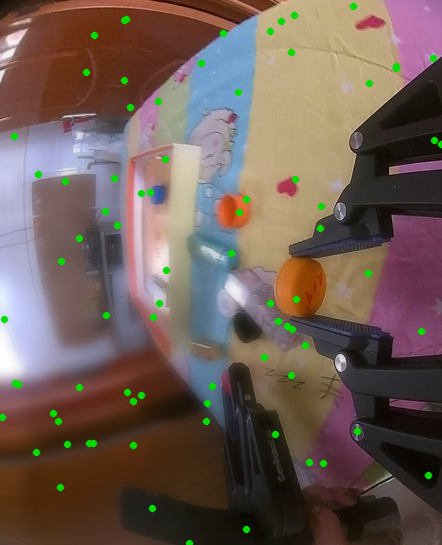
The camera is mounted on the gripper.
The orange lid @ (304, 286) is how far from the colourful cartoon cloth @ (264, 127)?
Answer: 13.7 cm.
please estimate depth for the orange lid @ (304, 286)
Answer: 10.4 cm.
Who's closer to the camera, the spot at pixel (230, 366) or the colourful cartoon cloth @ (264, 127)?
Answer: The colourful cartoon cloth @ (264, 127).
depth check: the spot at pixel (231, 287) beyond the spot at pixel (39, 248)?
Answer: Nope.
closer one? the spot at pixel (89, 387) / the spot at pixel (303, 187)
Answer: The spot at pixel (303, 187).
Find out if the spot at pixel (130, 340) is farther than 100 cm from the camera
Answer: Yep.
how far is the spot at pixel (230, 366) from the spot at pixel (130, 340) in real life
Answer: 214.3 cm.
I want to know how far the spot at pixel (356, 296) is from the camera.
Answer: 12.2 cm.
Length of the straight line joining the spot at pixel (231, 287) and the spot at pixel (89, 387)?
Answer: 38.6 cm.
